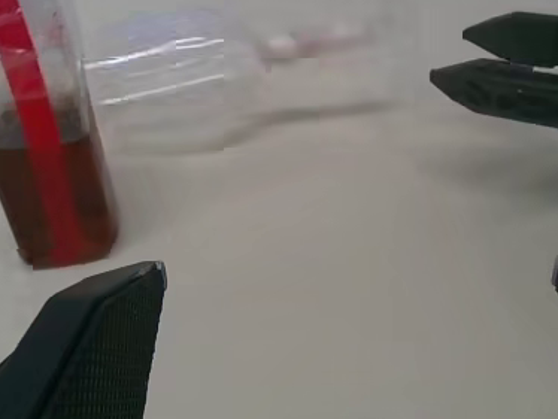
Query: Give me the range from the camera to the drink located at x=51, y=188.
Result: Looks like 24.0 centimeters.
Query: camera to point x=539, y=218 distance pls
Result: That's 28.5 centimeters.
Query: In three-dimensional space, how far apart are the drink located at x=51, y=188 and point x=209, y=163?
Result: I get 9.9 centimeters.
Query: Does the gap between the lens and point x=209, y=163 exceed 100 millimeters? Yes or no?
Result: Yes.
